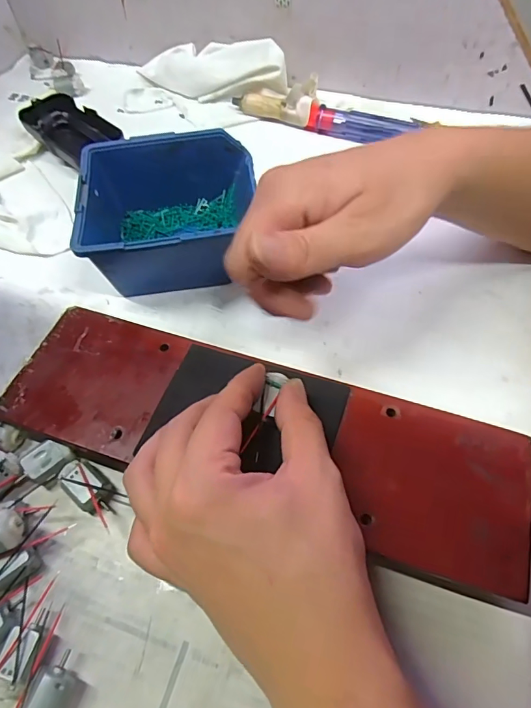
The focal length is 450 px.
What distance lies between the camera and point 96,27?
19.03 inches

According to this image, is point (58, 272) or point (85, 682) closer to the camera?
point (85, 682)

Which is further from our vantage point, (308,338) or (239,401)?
(308,338)

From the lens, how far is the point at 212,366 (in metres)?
0.265

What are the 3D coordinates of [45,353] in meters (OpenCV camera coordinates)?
(-0.137, 0.000, 0.281)

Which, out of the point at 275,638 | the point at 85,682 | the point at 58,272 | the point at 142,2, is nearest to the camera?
the point at 275,638

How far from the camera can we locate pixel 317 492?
182 millimetres

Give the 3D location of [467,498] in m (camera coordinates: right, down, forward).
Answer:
(0.101, 0.072, 0.225)

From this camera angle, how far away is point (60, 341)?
0.285 m

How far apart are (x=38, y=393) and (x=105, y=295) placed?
9.7 cm

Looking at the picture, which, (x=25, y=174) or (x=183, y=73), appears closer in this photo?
(x=25, y=174)

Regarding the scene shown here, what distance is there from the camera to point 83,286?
1.121ft

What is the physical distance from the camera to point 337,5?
0.400m

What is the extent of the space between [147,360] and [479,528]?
0.202 metres

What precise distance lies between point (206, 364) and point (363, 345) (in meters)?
0.108

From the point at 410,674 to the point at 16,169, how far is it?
0.482 m

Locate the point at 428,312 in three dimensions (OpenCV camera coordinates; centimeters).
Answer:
(11.4, -2.9, 31.7)

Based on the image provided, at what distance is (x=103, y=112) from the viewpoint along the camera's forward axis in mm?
469

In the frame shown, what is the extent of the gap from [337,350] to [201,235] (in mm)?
116

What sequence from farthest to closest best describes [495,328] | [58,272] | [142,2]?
[142,2], [58,272], [495,328]

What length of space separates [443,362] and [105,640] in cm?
25.0

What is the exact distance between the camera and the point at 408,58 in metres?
0.417

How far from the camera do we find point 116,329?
289 mm
